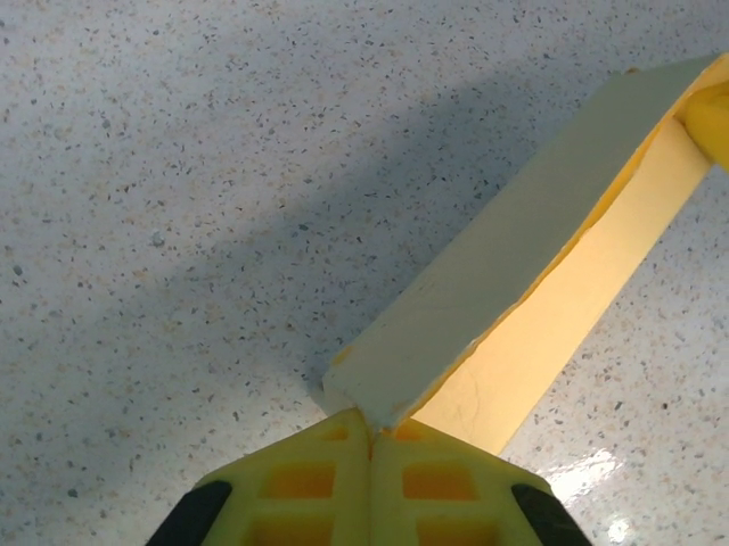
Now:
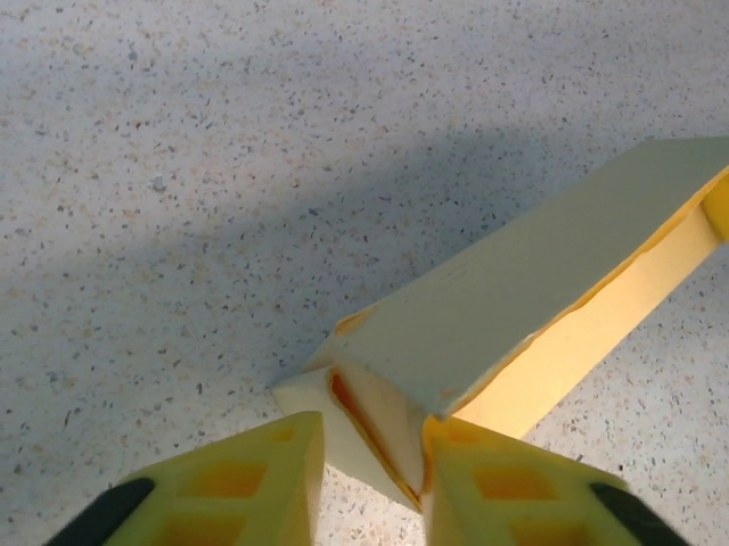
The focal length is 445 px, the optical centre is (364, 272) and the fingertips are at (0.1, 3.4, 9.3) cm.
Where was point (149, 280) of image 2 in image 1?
[170, 329]
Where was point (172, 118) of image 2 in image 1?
[155, 174]
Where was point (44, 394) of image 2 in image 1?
[107, 448]
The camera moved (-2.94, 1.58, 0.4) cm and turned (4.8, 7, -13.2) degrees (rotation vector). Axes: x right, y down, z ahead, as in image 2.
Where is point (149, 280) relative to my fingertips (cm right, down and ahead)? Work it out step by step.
In image 1: (170, 329)
Lens distortion: small
Without the rotation = (170, 329) rotated by (-4.8, -7, 13.2) degrees = (86, 316)
Disparity in x = 86 - 149 = -63 px
Pixels from centre = 86 - 364 = -278 px
Depth = (focal length * move right - pixels from centre * move ahead) / disparity = (445 * (-2.94) - (-278) * 0.4) / (-63) = (-1308.3 - (-111.2)) / (-63) = -1197.1 / (-63) = 19.0 cm
Right of the camera = (x - centre x) * depth / focal length = (149 - 364) * 19.0 / 445 = -9.2 cm
Down from the camera = (y - centre y) * depth / focal length = (280 - 272) * 19.0 / 445 = 0.3 cm
From the fingertips = (right, down, depth) - fingertips = (-9.2, 0.3, 19.0) - (0.1, 3.4, 9.3) = (-9.3, -3.1, 9.7) cm
Between the fingers? no
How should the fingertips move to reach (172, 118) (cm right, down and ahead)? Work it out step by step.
In image 1: (155, 174)
Lens distortion: small
Without the rotation = (155, 174) rotated by (-4.8, -7, 13.2) degrees = (116, 154)
Disparity in x = 116 - 172 = -56 px
Pixels from centre = 116 - 364 = -248 px
Depth = (focal length * move right - pixels from centre * move ahead) / disparity = (445 * (-2.94) - (-248) * 0.4) / (-56) = (-1308.3 - (-99.2)) / (-56) = -1209.1 / (-56) = 21.6 cm
Right of the camera = (x - centre x) * depth / focal length = (172 - 364) * 21.6 / 445 = -9.3 cm
Down from the camera = (y - centre y) * depth / focal length = (118 - 272) * 21.6 / 445 = -7.5 cm
From the fingertips = (right, down, depth) - fingertips = (-9.3, -7.5, 21.6) - (0.1, 3.4, 9.3) = (-9.4, -10.9, 12.3) cm
Between the fingers? no
